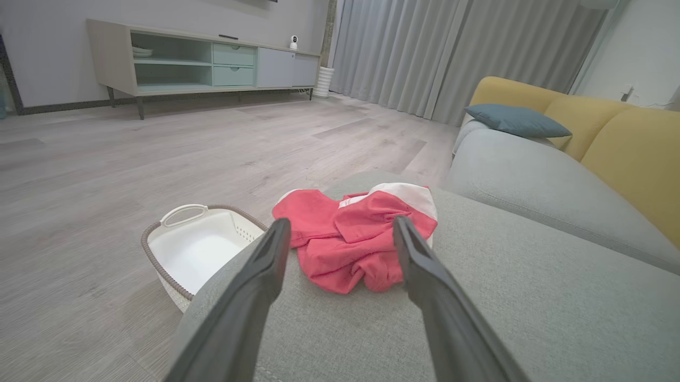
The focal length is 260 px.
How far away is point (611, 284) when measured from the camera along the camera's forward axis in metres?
0.33

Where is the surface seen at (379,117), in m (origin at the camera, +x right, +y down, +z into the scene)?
(0.451, -0.975, 2.977)

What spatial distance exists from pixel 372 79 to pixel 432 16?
3.447 feet

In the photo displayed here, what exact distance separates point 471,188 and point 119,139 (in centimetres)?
160.2

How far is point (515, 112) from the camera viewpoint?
1619 mm

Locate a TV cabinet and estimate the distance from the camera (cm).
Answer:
(202, 64), 177.2 cm

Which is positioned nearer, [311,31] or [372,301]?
[372,301]

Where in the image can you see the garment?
[354,239]

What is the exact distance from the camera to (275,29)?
8.595 feet

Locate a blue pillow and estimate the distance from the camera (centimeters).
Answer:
(515, 121), 151.8 centimeters

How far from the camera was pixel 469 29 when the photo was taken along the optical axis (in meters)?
3.08

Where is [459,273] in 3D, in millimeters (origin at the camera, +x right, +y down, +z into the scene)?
(140, 84, 304)

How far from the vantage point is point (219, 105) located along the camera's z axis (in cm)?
214.6

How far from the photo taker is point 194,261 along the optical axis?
2.041 ft

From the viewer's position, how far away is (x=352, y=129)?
2.30m

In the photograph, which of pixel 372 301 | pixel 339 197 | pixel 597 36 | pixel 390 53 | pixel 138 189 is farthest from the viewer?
pixel 390 53

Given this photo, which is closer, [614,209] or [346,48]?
[614,209]

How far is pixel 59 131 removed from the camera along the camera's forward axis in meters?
1.22

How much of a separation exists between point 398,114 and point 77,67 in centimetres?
306.9

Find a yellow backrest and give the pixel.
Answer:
[626, 143]

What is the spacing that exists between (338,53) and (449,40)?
4.992ft
